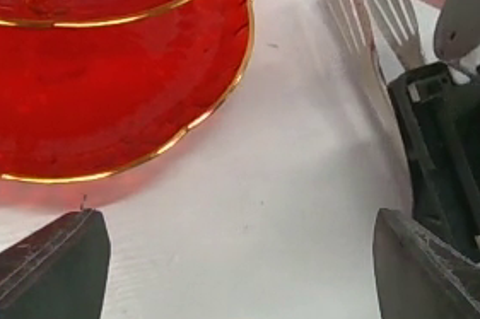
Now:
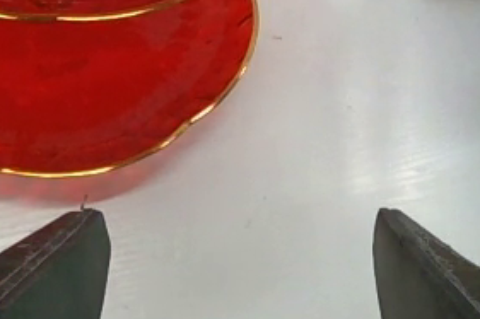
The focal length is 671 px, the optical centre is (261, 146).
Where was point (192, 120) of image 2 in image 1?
[189, 126]
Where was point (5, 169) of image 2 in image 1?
[6, 175]
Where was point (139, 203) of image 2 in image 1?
[137, 209]
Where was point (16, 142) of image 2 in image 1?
[16, 149]
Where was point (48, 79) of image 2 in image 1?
[48, 87]
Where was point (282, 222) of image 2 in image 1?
[279, 227]
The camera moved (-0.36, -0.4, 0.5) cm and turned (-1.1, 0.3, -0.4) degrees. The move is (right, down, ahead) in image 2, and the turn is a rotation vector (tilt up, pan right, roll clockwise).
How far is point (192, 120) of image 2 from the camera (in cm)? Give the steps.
Match in image 1: (189, 126)
Lens distortion: small
Without the rotation = (189, 126) rotated by (1.1, -0.3, 0.4) degrees = (186, 113)
Shift in y = 113 - 120 = -7 px, too small to triangulate
Depth ≈ 34.2 cm
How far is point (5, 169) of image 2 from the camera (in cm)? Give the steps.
Match in image 1: (6, 175)
Lens distortion: small
Without the rotation = (6, 175) rotated by (1.1, -0.3, 0.4) degrees = (2, 160)
Shift in y = 160 - 169 = -9 px, too small to triangulate
Depth ≈ 30.8 cm
